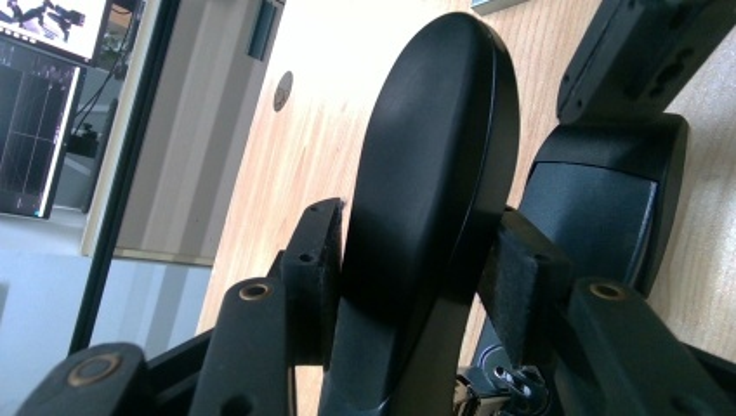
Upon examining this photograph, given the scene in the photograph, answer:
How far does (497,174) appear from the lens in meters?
0.07

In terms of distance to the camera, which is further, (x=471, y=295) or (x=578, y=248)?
(x=578, y=248)

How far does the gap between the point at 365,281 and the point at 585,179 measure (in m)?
0.10

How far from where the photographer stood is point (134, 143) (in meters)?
0.98

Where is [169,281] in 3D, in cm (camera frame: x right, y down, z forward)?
(-70.7, 26.4, 132.9)

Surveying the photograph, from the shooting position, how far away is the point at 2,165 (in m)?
1.37

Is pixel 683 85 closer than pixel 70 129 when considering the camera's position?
Yes

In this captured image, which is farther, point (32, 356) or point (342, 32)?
point (32, 356)

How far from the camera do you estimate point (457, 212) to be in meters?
0.07

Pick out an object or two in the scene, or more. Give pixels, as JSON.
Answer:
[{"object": "black glasses case", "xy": [429, 174]}]

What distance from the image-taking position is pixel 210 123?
1.39 m

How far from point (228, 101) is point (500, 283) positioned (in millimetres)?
1511

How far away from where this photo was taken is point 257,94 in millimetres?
1488

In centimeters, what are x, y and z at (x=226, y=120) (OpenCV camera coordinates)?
(-54.1, -33.1, 143.1)

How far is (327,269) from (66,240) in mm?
1599

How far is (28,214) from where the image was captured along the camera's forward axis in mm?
1426

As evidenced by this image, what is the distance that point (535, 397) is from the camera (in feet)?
0.40

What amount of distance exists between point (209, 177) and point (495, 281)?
1.48 metres
